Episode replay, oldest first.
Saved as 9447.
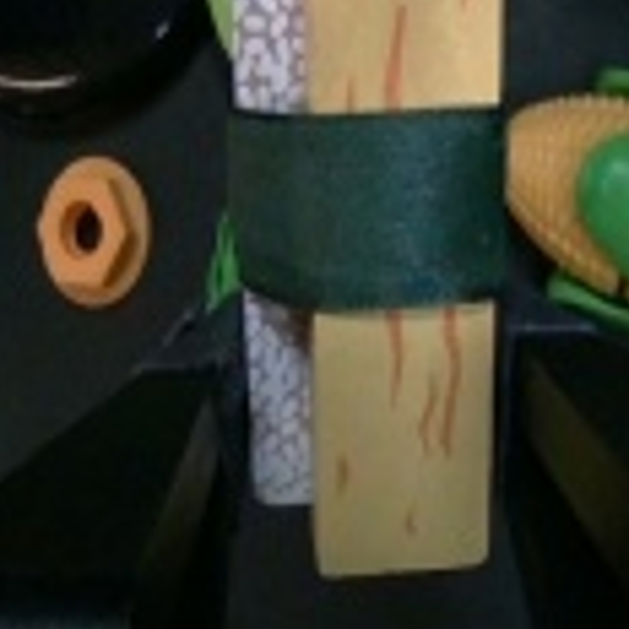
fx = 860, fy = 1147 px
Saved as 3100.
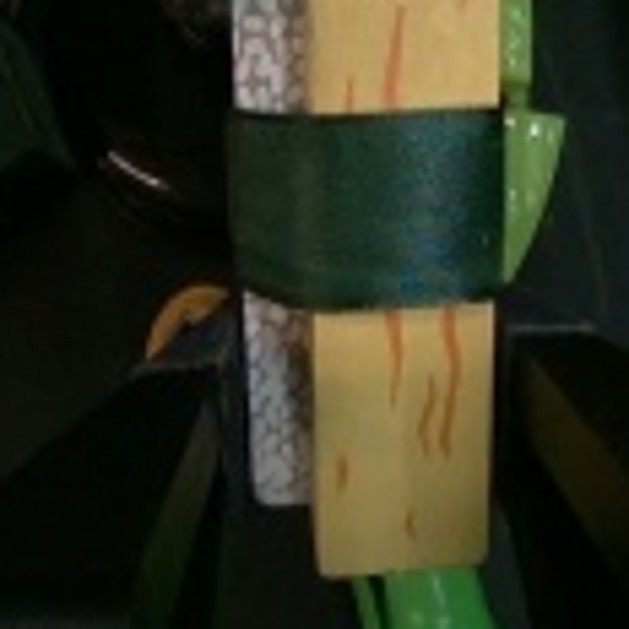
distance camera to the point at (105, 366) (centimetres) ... 24.3
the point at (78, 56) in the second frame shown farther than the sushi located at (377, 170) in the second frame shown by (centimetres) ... 13.7
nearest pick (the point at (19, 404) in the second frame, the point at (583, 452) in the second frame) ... point at (583, 452) in the second frame
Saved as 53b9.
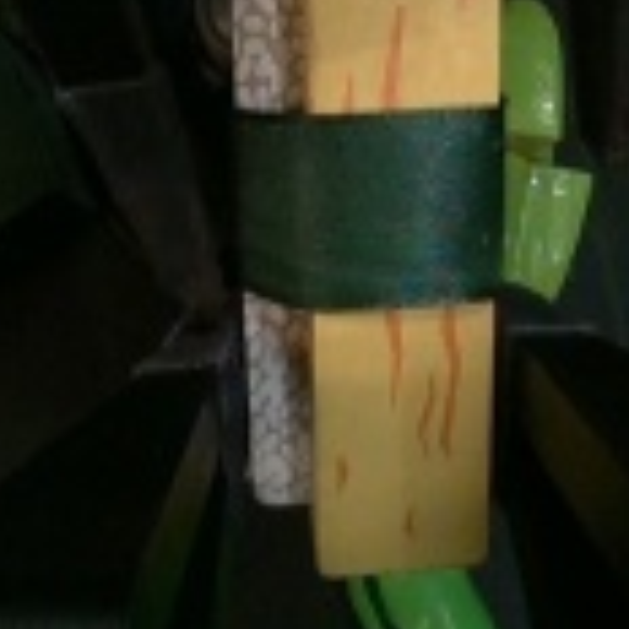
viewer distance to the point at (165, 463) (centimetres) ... 9.2
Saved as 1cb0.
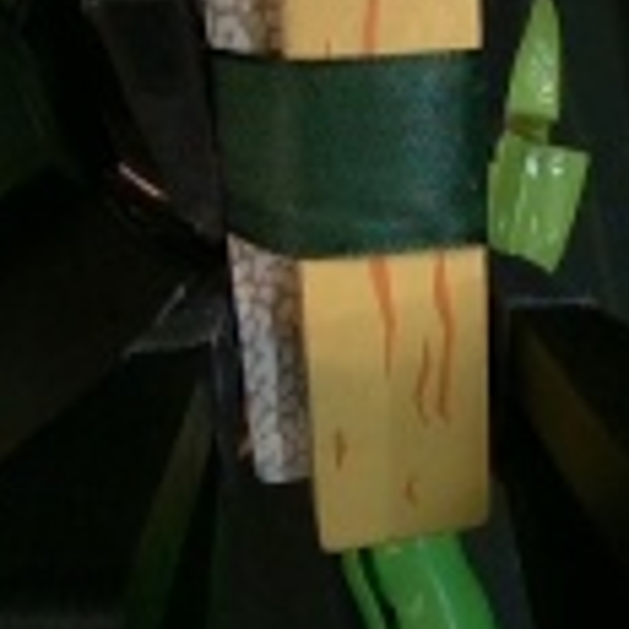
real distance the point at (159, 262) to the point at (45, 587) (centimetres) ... 16.9
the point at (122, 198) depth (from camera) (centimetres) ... 23.7
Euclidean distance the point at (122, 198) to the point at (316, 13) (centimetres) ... 14.5
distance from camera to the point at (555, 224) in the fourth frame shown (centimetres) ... 20.7
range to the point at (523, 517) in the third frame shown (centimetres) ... 12.1
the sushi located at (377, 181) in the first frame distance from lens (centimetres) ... 10.2
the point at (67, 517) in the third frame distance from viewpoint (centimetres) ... 8.4
